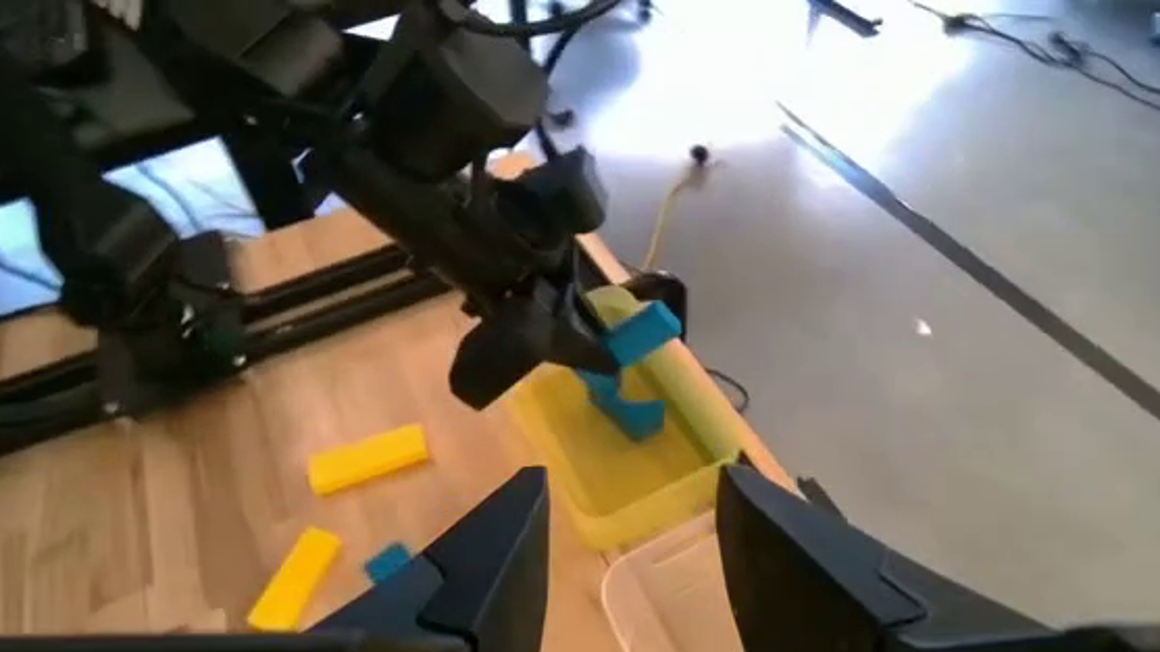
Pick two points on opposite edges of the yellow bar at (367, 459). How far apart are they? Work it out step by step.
True size ≈ 9.1 cm
Endpoints: (310, 477), (423, 442)
Apparent size = √((423 − 310)² + (477 − 442)²) = 118 px
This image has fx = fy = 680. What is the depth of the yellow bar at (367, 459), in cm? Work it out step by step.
Distance = focal length × true size / apparent size = 680 × 9.1 / 118 = 52.4 cm
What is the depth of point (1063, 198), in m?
2.079
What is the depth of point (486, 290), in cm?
41.0
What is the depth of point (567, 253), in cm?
42.5
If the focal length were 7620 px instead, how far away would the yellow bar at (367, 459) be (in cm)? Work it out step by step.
Distance = focal length × true size / apparent size = 7620 × 9.1 / 118 = 587.6 cm
